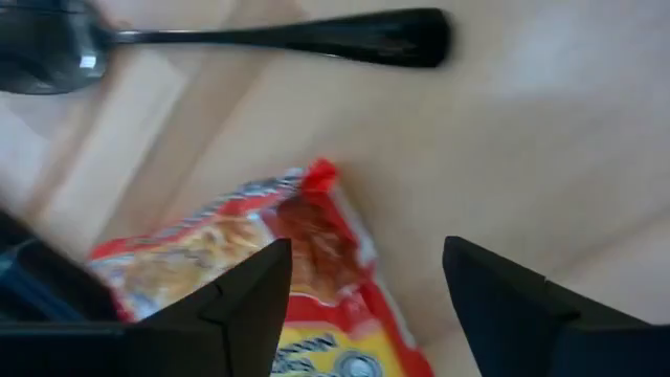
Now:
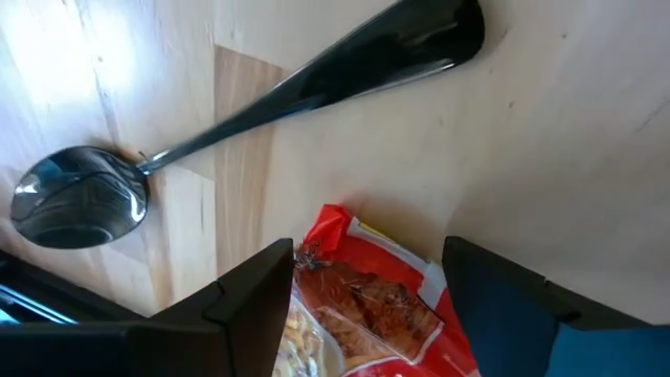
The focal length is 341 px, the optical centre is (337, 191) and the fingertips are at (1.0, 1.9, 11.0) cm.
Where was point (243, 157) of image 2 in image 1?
[229, 69]
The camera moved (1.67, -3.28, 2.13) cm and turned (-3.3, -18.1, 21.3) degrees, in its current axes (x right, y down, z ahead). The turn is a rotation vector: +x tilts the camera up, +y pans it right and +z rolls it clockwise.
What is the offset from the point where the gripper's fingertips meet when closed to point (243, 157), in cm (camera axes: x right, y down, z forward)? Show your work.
Same point in image 1: (229, 69)
Lens distortion: small
Without the rotation = (229, 69) rotated by (3.3, 18.1, -21.3) degrees = (299, 82)
Shift in y = 82 - 157 = -75 px
Pixels from centre = 82 - 191 = -109 px
Depth = (focal length * move down - pixels from centre * move ahead) / shift = (341 * (-3.28) - (-109) * 2.13) / (-75) = (-1118.48 - (-232.17)) / (-75) = -886.31 / (-75) = 11.8 cm
Right of the camera = (x - centre x) * depth / focal length = (243 - 337) * 11.8 / 341 = -3.3 cm
Down from the camera = (y - centre y) * depth / focal length = (157 - 191) * 11.8 / 341 = -1.2 cm
From the fingertips = (right, down, depth) - fingertips = (-3.3, -1.2, 11.8) - (1.0, 1.9, 11.0) = (-4.3, -3.1, 0.8) cm
Would the fingertips close on that exact spot? no
